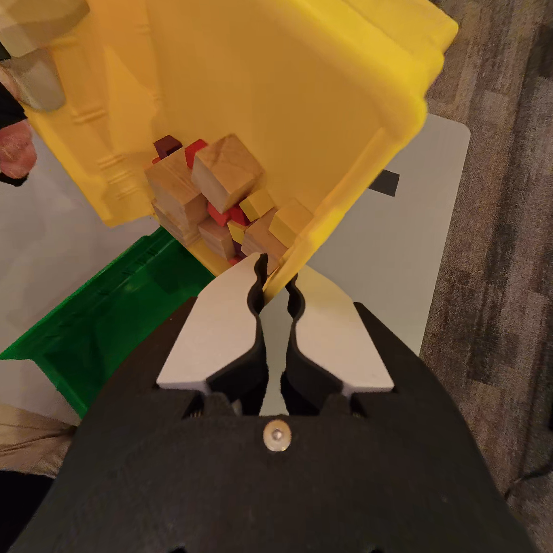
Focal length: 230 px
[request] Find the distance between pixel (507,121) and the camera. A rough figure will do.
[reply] 49 in
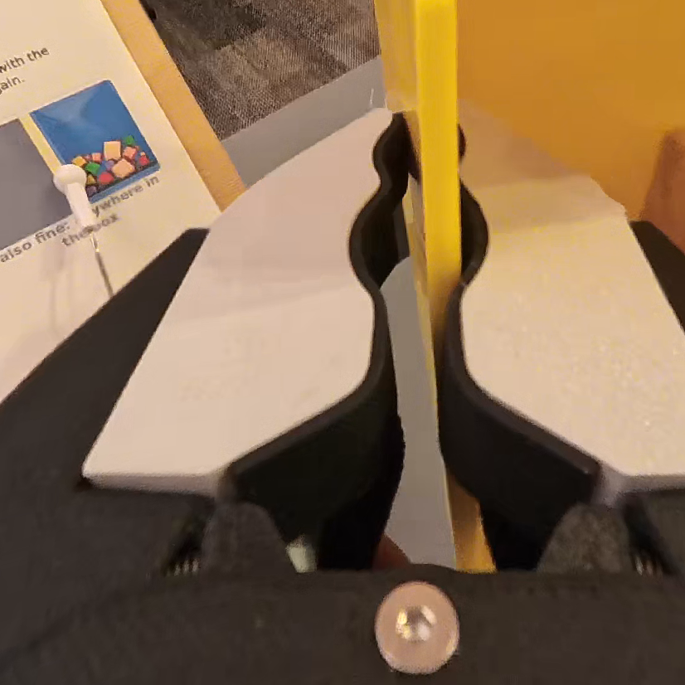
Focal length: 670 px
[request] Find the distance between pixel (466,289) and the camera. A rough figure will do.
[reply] 4 in
